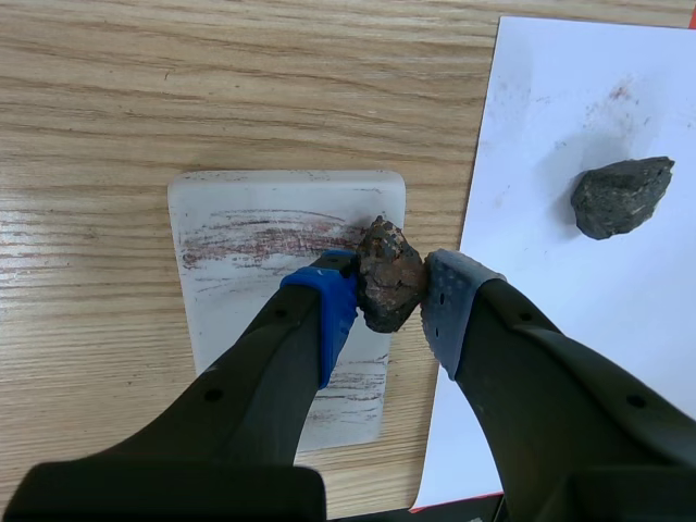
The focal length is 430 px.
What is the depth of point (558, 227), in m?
0.142
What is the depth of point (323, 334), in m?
0.122
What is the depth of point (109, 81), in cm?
9.9
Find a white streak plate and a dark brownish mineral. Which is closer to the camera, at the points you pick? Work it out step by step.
White streak plate: pixel (239, 218), depth ≈ 11.0 cm
Dark brownish mineral: pixel (390, 274), depth ≈ 13.4 cm
Compare the depths: 11.0 < 13.4
Closer: white streak plate
